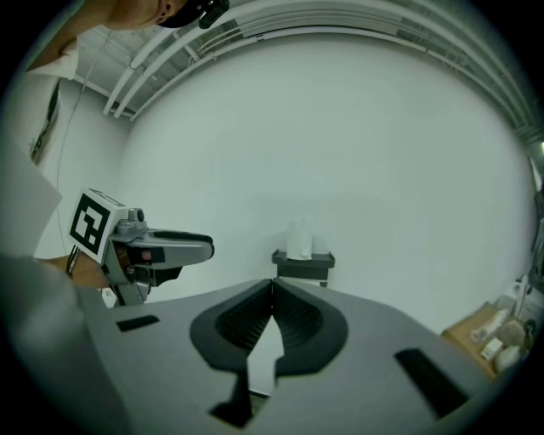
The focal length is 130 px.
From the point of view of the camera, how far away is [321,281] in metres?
0.314

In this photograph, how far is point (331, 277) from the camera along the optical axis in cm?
35.9

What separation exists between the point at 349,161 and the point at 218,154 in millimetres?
508

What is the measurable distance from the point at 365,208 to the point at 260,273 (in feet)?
1.319

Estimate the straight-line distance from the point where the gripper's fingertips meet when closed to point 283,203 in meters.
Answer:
0.322

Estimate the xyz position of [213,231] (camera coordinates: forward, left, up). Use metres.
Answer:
(0.477, 0.231, -0.063)

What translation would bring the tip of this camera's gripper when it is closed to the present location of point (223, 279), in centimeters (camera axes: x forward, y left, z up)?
(34.8, 18.6, -19.6)

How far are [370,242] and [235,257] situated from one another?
17.88 inches

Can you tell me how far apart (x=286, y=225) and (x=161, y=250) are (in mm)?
339

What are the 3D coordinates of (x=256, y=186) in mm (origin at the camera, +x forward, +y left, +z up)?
(439, 57, 101)

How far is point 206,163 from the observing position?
0.504m

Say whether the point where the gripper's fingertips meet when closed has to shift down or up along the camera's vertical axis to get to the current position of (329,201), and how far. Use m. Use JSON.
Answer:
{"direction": "up", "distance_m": 0.095}

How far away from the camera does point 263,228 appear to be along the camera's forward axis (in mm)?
425

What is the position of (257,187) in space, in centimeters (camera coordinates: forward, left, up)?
(43.7, 5.1, 9.8)

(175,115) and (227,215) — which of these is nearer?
(227,215)

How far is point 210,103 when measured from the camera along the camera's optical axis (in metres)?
0.552

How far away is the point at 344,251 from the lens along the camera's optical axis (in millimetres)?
355

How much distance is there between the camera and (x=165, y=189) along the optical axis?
1.907ft

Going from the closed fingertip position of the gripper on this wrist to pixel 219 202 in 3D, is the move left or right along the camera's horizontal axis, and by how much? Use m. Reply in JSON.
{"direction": "left", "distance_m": 0.197}

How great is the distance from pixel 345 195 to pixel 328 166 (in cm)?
10.8

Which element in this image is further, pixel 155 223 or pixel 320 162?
pixel 155 223

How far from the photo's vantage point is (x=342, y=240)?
0.359 metres

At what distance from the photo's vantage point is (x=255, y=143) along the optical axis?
1.485 feet

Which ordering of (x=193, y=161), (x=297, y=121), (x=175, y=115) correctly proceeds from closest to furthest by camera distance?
(x=297, y=121)
(x=193, y=161)
(x=175, y=115)

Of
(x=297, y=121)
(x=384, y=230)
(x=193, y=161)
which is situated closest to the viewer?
(x=384, y=230)

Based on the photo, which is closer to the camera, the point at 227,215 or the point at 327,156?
the point at 327,156

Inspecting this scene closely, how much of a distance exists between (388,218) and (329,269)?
252 millimetres
